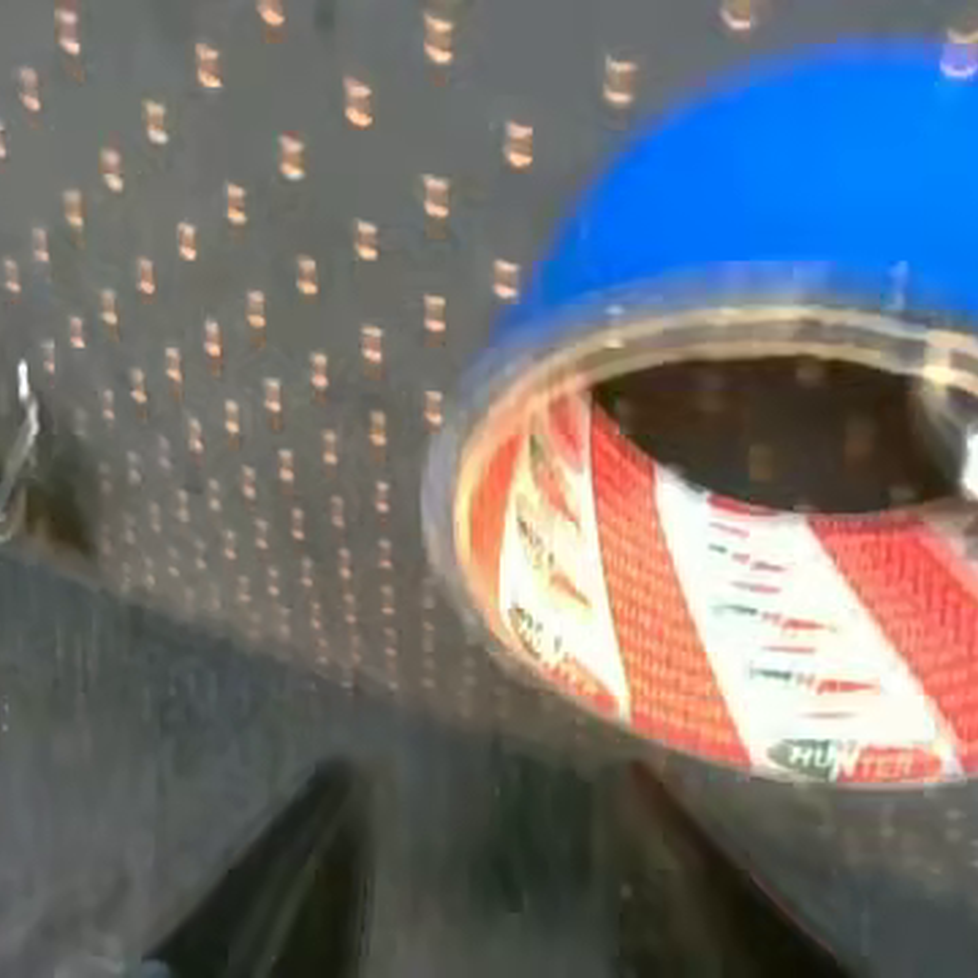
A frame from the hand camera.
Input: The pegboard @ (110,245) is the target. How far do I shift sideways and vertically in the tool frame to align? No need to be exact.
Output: left: 8 centimeters; up: 3 centimeters
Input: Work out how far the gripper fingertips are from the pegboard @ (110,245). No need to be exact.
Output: ~14 centimeters
